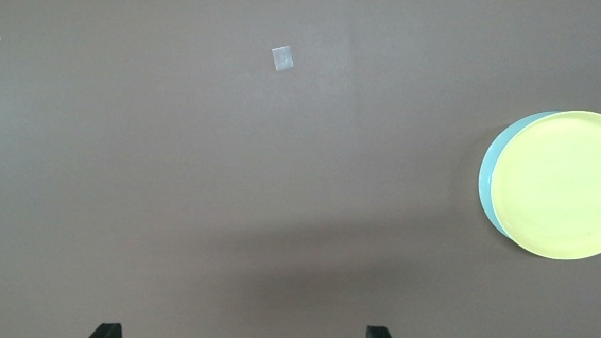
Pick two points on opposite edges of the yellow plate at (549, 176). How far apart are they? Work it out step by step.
Actual size: about 18.0 cm
Edge pixels: (549, 116), (549, 257)
Size in the image = 257 - 116 = 141 px
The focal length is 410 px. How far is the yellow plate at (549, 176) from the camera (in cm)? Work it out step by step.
Depth = focal length * actual size / size in the image = 410 * 18.0 / 141 = 52.3 cm
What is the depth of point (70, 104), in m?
0.594
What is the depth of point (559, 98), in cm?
51.8
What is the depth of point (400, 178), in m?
0.554
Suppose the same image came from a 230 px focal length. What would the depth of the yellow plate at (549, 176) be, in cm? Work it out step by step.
Depth = focal length * actual size / size in the image = 230 * 18.0 / 141 = 29.4 cm
